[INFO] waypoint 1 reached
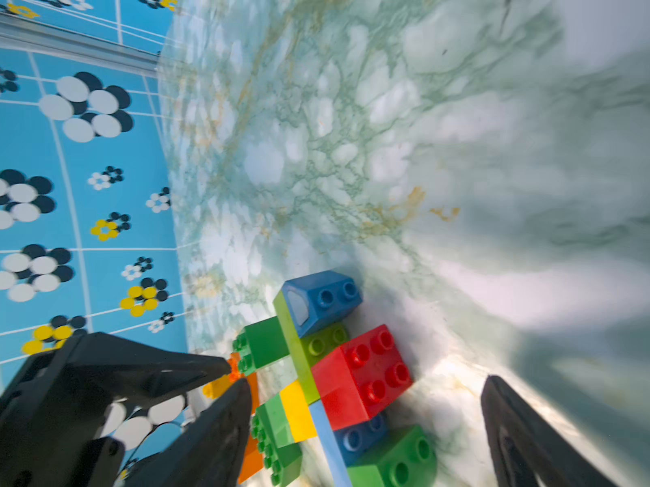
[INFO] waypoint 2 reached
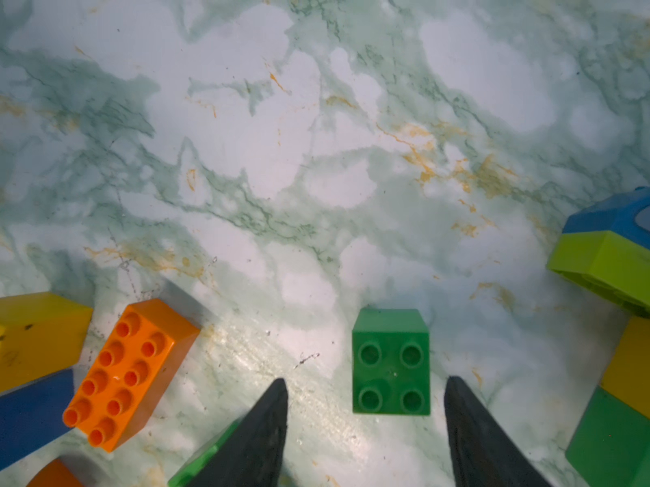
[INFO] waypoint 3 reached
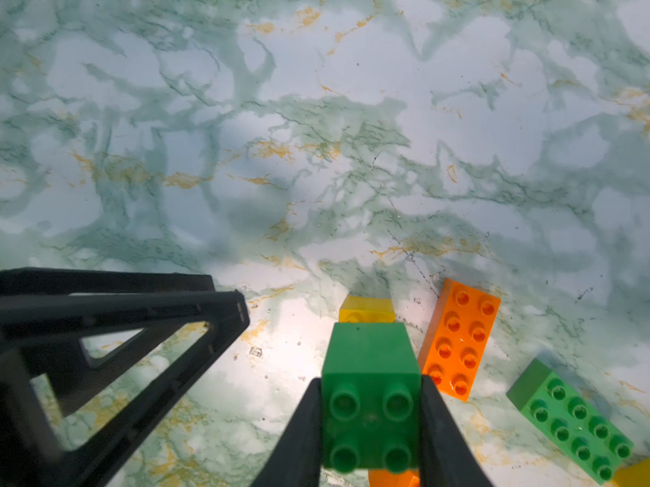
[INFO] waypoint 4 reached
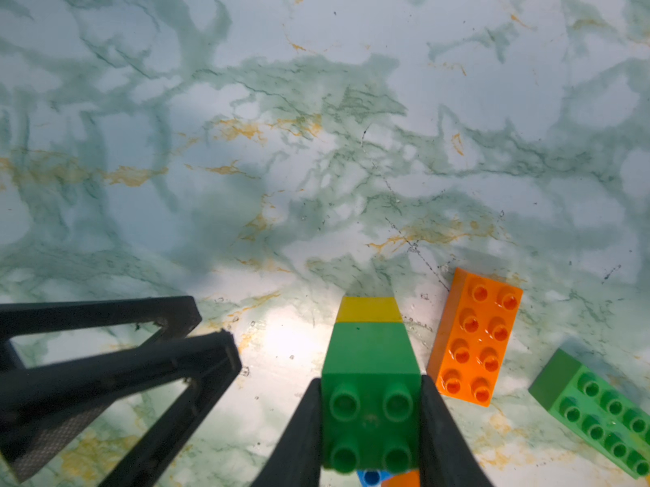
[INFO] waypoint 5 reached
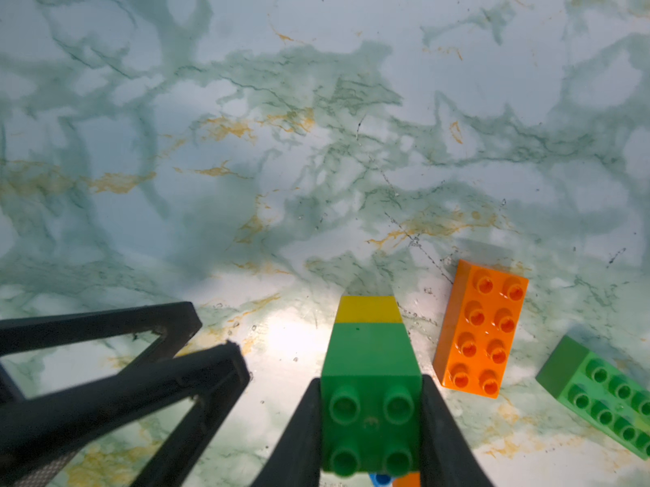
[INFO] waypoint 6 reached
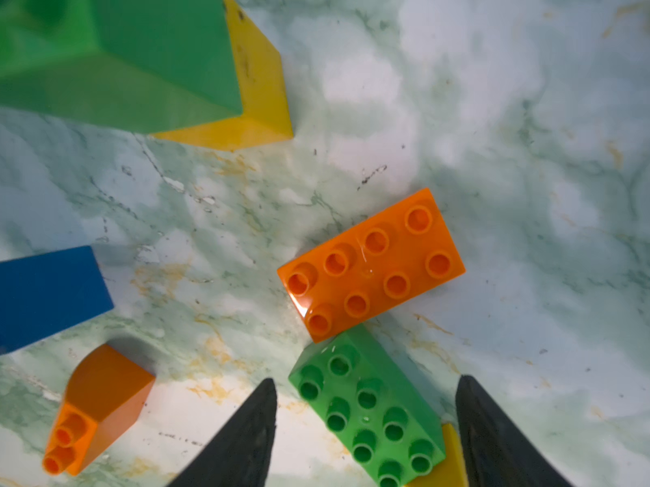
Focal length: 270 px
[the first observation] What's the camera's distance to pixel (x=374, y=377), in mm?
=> The estimated depth of pixel (x=374, y=377) from the camera is 121mm.
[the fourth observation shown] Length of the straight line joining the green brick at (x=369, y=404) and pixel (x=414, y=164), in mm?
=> A string stretched from the green brick at (x=369, y=404) to pixel (x=414, y=164) would measure 121mm.
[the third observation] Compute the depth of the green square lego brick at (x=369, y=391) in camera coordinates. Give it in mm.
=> The range from the camera to the green square lego brick at (x=369, y=391) is 84mm.
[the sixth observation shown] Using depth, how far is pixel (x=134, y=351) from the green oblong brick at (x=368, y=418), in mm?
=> A string stretched from pixel (x=134, y=351) to the green oblong brick at (x=368, y=418) would measure 124mm.
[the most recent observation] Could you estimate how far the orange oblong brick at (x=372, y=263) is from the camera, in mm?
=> The camera sees the orange oblong brick at (x=372, y=263) at a depth of 98mm.
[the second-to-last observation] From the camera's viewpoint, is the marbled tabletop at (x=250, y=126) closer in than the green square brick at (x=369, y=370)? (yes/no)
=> No
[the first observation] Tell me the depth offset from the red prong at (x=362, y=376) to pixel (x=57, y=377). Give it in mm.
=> Seen from the camera, pixel (x=57, y=377) lies further off than the red prong at (x=362, y=376) by about 43mm.
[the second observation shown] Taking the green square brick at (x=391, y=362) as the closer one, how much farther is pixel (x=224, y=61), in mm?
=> The distance from the camera to pixel (x=224, y=61) minus the distance to the green square brick at (x=391, y=362) comes out to 57mm.
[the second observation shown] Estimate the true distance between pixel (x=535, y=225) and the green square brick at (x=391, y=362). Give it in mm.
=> The direct distance between pixel (x=535, y=225) and the green square brick at (x=391, y=362) works out to 102mm.
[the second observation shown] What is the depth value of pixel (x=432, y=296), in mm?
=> Pixel (x=432, y=296) is at a depth of 141mm.
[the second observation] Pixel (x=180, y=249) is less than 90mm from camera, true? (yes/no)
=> No
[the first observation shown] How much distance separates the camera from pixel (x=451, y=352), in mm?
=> Pixel (x=451, y=352) is at a depth of 108mm.
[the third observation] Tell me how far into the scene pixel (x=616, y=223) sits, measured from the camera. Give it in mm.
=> Pixel (x=616, y=223) appears at a camera distance of 161mm.
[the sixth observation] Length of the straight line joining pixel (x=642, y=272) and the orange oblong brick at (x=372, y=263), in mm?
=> The distance from pixel (x=642, y=272) to the orange oblong brick at (x=372, y=263) is 107mm.
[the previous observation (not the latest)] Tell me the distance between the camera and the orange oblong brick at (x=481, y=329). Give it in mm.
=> The z-distance from the camera to the orange oblong brick at (x=481, y=329) is 137mm.
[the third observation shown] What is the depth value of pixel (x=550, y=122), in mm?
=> The z-distance from the camera to pixel (x=550, y=122) is 169mm.
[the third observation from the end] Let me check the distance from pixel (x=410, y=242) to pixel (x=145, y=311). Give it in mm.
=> Between pixel (x=410, y=242) and pixel (x=145, y=311), the distance is 140mm.
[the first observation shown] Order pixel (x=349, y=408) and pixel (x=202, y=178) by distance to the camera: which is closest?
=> When pixel (x=349, y=408) and pixel (x=202, y=178) are compared by distance to the camera, the closer is pixel (x=349, y=408).
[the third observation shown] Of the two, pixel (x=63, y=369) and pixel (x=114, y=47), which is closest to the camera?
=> Between pixel (x=114, y=47) and pixel (x=63, y=369), the nearer to the camera turns out to be pixel (x=63, y=369).
